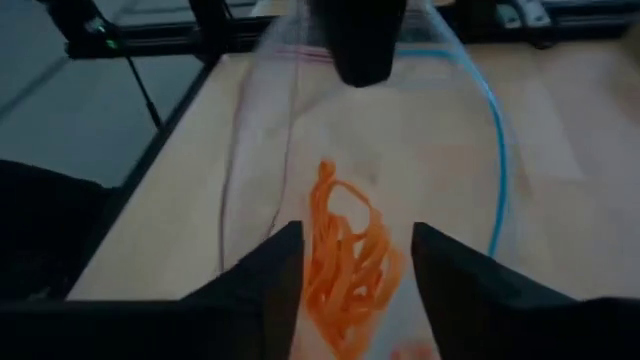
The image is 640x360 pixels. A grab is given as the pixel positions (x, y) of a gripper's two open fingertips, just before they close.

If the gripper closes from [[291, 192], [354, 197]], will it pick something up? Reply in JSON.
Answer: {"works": true}

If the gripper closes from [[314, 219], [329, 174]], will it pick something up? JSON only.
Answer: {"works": false, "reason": "slips"}

